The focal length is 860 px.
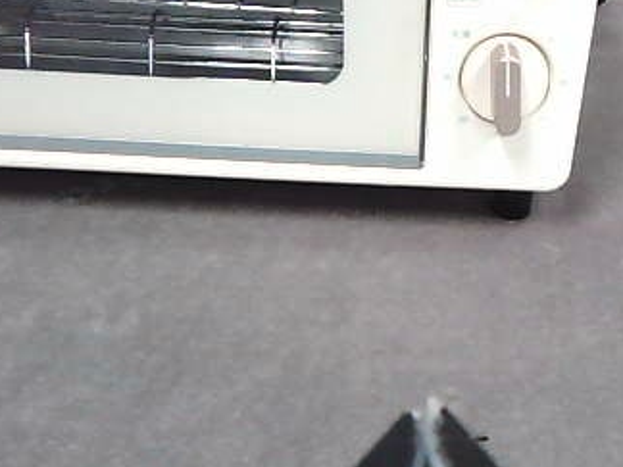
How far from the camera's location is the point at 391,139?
1.214ft

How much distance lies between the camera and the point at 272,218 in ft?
1.33

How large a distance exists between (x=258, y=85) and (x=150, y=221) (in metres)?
0.08

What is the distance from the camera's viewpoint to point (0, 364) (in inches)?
12.65

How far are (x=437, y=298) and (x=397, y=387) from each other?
0.185 ft

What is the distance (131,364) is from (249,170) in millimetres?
104

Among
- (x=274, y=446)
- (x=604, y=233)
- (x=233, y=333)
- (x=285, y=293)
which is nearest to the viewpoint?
(x=274, y=446)

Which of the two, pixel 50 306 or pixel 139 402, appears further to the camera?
pixel 50 306

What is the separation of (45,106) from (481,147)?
0.18 metres

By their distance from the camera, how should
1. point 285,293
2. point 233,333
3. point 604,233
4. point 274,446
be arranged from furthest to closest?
1. point 604,233
2. point 285,293
3. point 233,333
4. point 274,446

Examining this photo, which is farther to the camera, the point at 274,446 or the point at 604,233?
the point at 604,233

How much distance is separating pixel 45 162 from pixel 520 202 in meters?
0.21

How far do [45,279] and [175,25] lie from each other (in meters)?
0.11

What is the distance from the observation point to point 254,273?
1.203 ft

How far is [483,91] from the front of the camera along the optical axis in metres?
0.35

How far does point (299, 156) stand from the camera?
14.89 inches

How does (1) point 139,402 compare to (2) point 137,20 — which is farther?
(2) point 137,20

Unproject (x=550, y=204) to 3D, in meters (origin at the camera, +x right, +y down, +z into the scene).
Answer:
(0.117, -0.014, 0.415)

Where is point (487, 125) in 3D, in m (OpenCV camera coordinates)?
(0.073, -0.045, 0.356)

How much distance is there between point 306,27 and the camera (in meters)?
0.35

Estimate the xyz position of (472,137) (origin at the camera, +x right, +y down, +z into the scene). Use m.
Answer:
(0.067, -0.041, 0.361)

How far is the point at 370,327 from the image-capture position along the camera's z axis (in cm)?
33.5

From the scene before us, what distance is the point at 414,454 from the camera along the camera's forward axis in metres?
0.11
